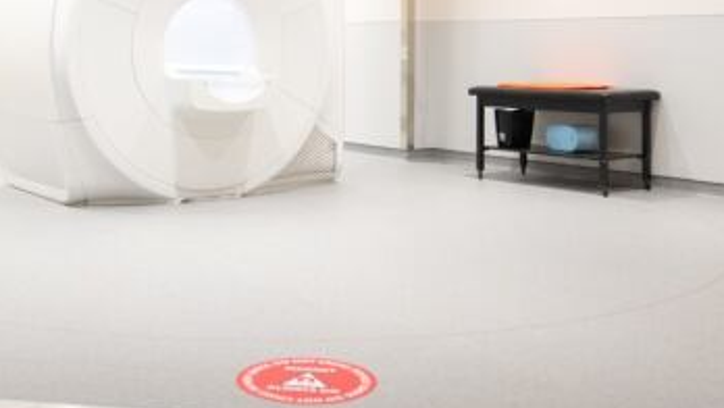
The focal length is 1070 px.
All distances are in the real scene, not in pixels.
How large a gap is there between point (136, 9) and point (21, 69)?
789 millimetres

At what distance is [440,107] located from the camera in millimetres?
9172

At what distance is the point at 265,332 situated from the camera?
3.57m

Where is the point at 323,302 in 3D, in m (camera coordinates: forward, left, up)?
(4.02, 0.15, -0.37)

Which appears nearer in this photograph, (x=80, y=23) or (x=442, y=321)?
(x=442, y=321)

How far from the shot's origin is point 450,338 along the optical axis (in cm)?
353

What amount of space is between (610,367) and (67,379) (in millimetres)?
1576

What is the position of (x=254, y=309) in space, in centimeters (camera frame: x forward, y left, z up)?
(389, 39, -38)

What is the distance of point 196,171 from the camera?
6.47 metres

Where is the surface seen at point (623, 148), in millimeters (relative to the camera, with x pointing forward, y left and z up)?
(7910, -1848, 397)

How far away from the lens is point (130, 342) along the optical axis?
337 cm

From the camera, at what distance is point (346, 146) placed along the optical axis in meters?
9.95

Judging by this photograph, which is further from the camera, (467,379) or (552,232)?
(552,232)

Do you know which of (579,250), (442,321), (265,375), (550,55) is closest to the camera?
(265,375)

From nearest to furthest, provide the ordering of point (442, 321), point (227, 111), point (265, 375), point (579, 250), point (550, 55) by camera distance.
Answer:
point (265, 375) < point (442, 321) < point (579, 250) < point (227, 111) < point (550, 55)

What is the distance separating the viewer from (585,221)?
240 inches

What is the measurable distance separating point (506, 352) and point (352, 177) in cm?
456

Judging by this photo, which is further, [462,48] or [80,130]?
[462,48]

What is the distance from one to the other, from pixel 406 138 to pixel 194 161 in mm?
3156

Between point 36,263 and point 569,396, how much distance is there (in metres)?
2.57

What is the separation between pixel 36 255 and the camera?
4.77 metres

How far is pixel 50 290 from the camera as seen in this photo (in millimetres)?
4072

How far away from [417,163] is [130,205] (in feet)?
10.4
